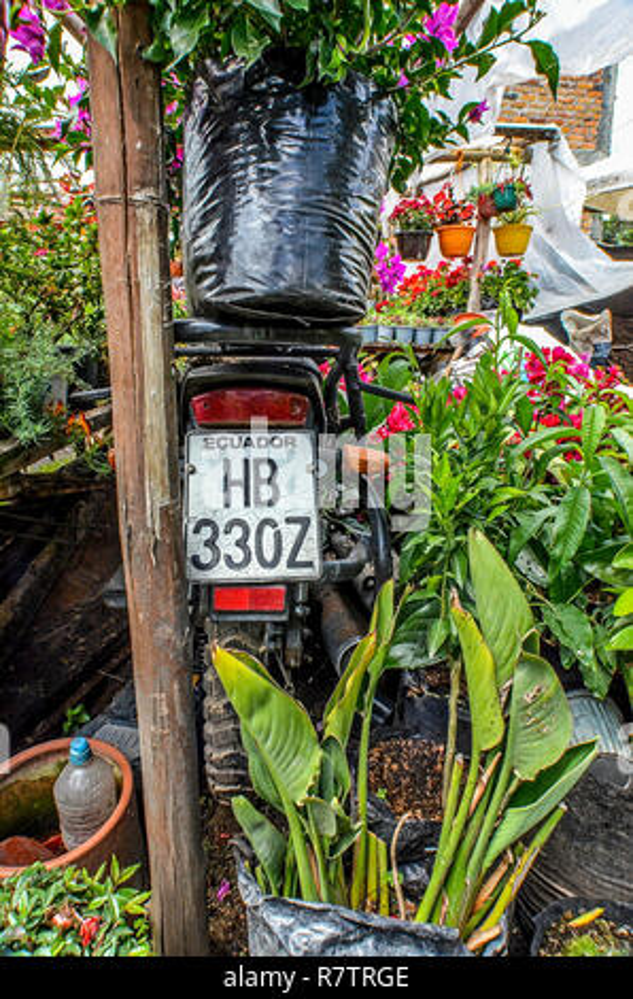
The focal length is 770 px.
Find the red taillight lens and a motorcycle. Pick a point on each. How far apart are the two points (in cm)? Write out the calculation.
Red taillight lens: at (249, 409), depth ≈ 95.9 cm
Motorcycle: at (272, 506), depth ≈ 92.1 cm
Difference in the image plane ≈ 12.5 cm
Depth difference = 95.9 − 92.1 = 3.8 cm
Straight-line distance = √(difference in the image plane² + depth difference²) = √(12.5² + 3.8²) = 13.1 cm
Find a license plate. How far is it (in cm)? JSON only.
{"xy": [251, 506], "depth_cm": 91.8}
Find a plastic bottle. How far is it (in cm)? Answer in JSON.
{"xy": [83, 793], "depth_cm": 98.0}
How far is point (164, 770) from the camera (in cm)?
82.4
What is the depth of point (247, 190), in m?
0.828
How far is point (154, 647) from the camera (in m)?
0.809
